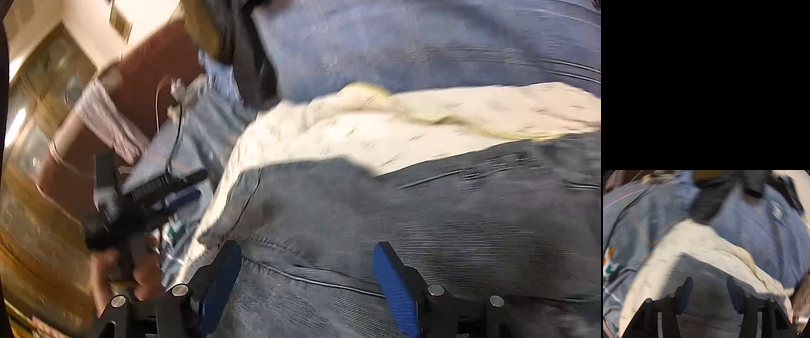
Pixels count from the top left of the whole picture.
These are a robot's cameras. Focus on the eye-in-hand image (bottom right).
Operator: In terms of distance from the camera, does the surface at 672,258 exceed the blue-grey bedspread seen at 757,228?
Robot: no
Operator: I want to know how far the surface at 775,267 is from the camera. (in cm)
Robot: around 33.4 centimetres
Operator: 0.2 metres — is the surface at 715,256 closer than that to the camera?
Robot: no
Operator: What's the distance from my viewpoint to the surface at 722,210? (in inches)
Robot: around 12.8 inches
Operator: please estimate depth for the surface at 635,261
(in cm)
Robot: around 17.8 centimetres
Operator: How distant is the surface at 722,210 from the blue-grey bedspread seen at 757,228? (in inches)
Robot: around 6.6 inches
